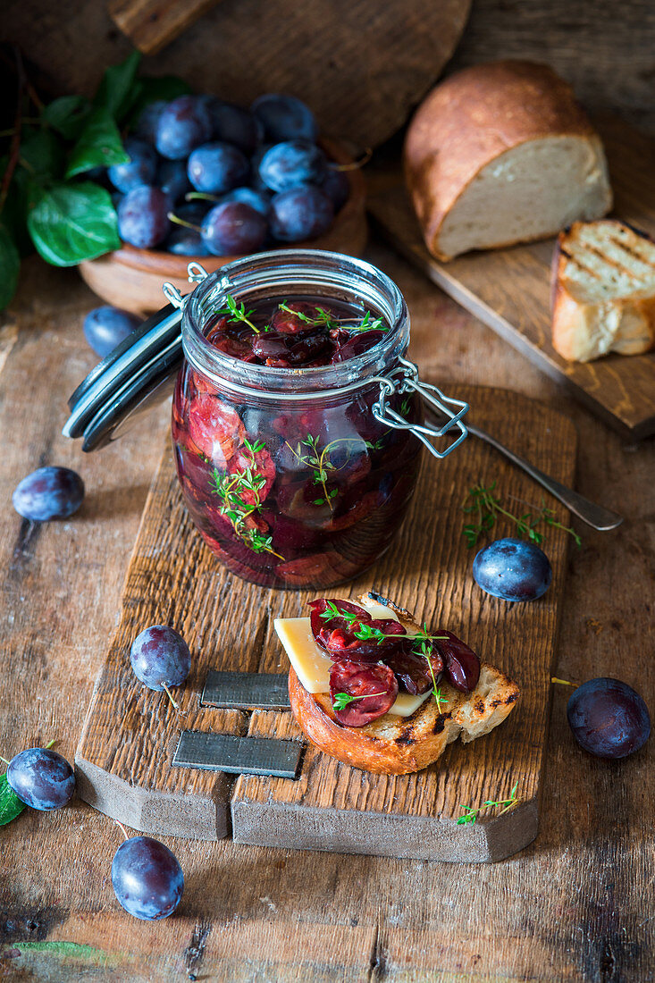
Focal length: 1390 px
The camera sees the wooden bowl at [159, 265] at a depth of 82.2 centimeters.
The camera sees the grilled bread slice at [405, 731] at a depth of 58.7 centimeters.
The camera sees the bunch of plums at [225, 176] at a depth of 82.9 centimeters.
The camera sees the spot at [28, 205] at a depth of 86.6 centimeters.
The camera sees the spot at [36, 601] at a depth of 69.9 centimeters.
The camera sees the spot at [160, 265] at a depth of 82.2 centimeters.
